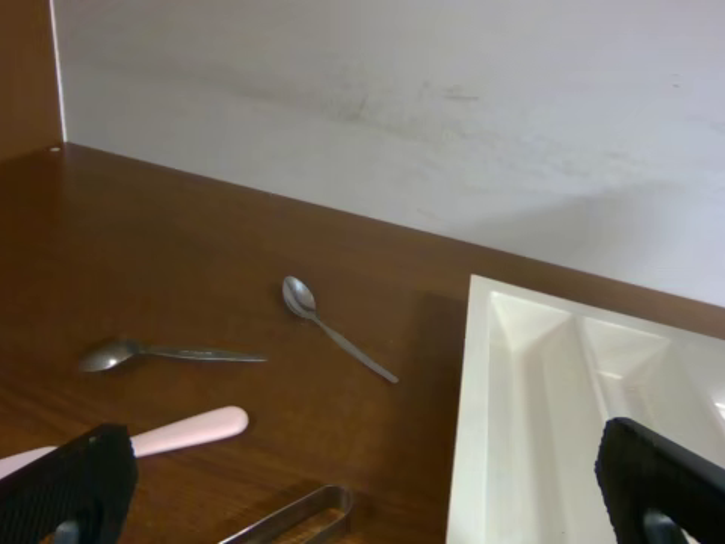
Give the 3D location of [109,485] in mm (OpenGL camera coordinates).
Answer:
(-45, -38, -87)

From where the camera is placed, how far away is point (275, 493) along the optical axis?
27.6 centimetres

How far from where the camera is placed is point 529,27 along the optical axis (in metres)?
0.495

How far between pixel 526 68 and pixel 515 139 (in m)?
0.074

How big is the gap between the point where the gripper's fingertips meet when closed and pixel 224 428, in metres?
0.231

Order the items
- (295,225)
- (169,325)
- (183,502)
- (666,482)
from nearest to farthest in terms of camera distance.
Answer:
(666,482)
(183,502)
(169,325)
(295,225)

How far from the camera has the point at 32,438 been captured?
28.2cm

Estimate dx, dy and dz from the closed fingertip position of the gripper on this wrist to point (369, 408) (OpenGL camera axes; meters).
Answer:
(0.004, -0.062, -0.249)

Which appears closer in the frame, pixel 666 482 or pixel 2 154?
pixel 666 482

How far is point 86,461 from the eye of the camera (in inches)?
3.19

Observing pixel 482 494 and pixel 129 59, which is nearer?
pixel 482 494

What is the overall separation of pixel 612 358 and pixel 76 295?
44.9 centimetres

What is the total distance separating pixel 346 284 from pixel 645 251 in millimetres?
351

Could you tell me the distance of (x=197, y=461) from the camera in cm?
28.6

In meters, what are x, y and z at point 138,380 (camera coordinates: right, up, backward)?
(-0.152, -0.073, -0.334)

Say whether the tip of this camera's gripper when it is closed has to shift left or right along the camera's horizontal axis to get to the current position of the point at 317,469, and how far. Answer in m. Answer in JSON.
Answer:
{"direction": "left", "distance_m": 0.027}

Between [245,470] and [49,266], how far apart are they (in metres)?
0.281

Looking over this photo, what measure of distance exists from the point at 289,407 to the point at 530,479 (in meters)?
0.165

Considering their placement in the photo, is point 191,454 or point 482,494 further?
point 191,454

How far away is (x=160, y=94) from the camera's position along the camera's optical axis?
64.5 centimetres

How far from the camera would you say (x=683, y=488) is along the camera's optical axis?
70mm

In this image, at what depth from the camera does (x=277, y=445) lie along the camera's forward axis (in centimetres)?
30.5

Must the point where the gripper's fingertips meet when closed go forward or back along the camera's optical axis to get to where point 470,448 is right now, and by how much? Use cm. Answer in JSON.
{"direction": "forward", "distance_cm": 16.5}

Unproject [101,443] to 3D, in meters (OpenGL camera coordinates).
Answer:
(-0.046, -0.030, -0.086)

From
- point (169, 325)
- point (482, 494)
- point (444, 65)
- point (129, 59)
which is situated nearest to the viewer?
point (482, 494)

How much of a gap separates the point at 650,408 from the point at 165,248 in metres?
0.456

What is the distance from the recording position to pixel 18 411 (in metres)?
0.297
